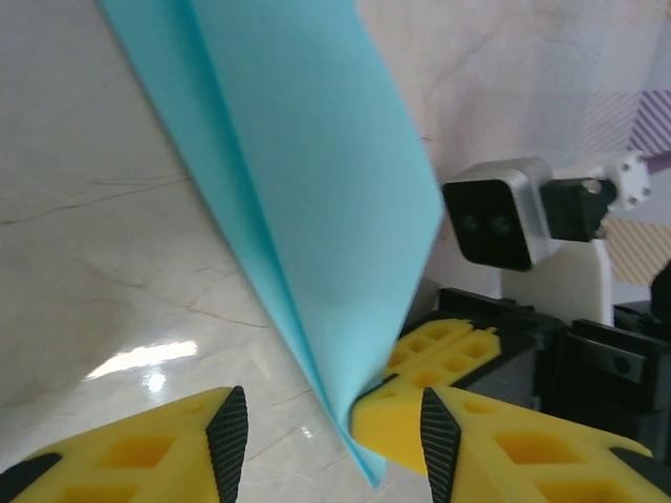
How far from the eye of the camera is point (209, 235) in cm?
11.1

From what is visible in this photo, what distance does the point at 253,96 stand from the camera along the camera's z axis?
102 mm

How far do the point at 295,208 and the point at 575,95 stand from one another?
30.0cm

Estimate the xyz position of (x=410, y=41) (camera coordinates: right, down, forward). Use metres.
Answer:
(0.030, -0.079, 0.153)

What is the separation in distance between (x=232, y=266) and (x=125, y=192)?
0.120 ft

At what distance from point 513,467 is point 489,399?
2.2 cm

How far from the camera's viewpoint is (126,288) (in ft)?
0.321

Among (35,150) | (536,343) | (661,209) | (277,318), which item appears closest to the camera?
(35,150)

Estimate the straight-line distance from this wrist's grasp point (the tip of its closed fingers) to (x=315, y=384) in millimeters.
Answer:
52

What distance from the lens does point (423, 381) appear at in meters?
0.150

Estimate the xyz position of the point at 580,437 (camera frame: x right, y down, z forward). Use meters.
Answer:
(0.041, 0.030, 0.066)

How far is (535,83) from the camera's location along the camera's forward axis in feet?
0.819

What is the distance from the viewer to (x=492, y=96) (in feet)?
0.698

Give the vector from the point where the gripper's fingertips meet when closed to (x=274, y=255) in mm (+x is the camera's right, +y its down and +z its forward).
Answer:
(-17, -34, 30)

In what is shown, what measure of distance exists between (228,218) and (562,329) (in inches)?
5.34

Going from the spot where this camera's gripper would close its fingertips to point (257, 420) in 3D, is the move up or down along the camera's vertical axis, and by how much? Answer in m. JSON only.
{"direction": "down", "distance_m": 0.023}

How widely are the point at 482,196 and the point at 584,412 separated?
9.1 cm

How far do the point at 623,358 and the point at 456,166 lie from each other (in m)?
0.107

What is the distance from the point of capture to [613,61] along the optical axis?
37.2 centimetres

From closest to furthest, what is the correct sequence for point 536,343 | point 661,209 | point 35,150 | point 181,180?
point 35,150
point 181,180
point 536,343
point 661,209

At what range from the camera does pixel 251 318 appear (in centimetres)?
12.9

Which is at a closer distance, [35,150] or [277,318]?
[35,150]

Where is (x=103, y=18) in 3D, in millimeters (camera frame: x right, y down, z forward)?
(-45, -47, 81)

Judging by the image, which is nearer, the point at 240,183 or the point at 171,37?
the point at 171,37

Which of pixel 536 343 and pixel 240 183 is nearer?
pixel 240 183

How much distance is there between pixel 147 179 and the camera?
95 millimetres

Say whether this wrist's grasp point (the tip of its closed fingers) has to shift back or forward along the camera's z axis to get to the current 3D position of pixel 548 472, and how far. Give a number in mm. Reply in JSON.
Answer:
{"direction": "back", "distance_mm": 35}
